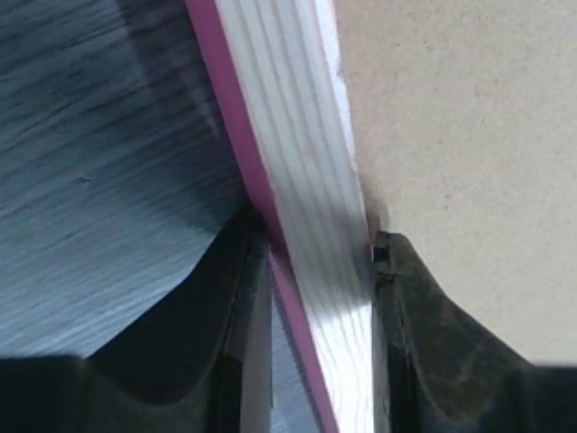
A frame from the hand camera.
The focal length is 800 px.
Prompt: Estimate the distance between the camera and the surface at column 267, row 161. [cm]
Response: 12.9 centimetres

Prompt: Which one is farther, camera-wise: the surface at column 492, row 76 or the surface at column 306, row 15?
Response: the surface at column 492, row 76

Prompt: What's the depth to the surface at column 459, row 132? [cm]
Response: 15.3 centimetres

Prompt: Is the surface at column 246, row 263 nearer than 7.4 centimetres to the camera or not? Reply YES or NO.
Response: NO

